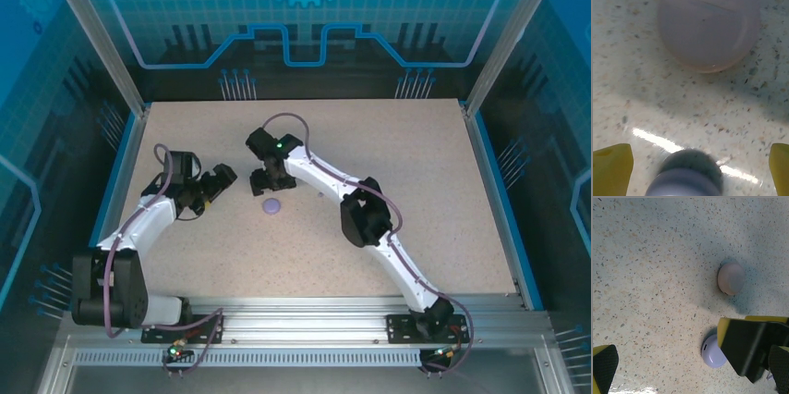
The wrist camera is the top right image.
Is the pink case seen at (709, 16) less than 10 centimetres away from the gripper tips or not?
yes
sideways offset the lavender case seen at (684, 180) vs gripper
left by 0.9 centimetres
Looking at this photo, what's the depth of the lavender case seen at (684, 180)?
10.9 centimetres
